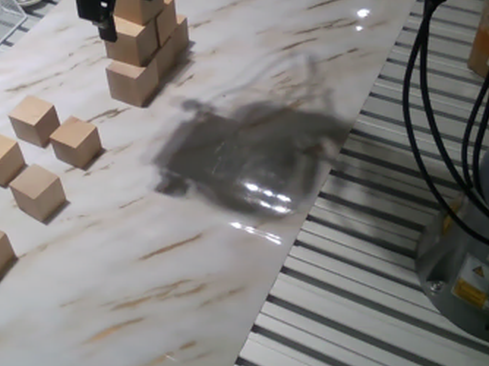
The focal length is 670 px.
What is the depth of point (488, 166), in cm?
69.1
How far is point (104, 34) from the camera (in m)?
0.800
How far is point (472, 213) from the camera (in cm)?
70.3
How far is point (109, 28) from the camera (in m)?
0.800
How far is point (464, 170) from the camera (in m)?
0.722
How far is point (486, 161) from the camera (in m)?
0.694
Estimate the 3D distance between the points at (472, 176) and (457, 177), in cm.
3.3
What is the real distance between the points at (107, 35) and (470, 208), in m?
0.453
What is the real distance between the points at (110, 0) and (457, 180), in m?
0.438
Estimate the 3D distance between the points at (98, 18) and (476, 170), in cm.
44.3
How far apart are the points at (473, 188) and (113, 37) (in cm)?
44.2
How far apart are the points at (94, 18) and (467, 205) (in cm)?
45.6
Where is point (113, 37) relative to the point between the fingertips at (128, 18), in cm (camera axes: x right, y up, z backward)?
-1.3, -3.0, 3.7
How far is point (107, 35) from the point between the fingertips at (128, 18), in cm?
5.5
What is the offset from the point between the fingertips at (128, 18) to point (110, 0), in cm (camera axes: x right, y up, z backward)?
-1.1, 0.6, 6.9
